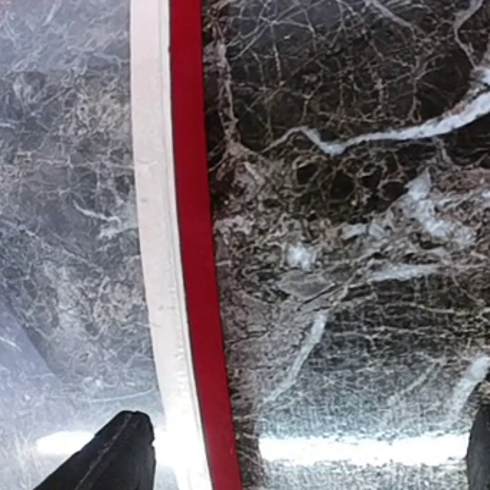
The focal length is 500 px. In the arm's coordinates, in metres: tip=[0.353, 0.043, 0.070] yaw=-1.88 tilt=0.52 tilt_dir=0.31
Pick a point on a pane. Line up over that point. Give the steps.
Pane: pixel (0, 159)
Where the gripper would land: (372, 349)
Error right in the picture ≈ -0.176 m
Error up in the picture ≈ 0.065 m
Picture right, in the arm's axes = (cos(yaw), sin(yaw)) = (cos(-1.88), sin(-1.88)) = (-0.304, -0.953)
Picture up, in the arm's axes = (-sin(yaw), cos(yaw)) = (0.953, -0.304)
Move = error right × picture right + error up × picture up = -0.176 × (-0.304, -0.953) + 0.065 × (0.953, -0.304) = (0.115, 0.148) m
Target = tip + move = (0.353, 0.043) + (0.115, 0.148) = (0.468, 0.191) m
Length of the move = √(0.115² + 0.148²) = 0.187 m
Lined up to begin with (within 0.02 m)? 0.187 ≥ 0.02, so no
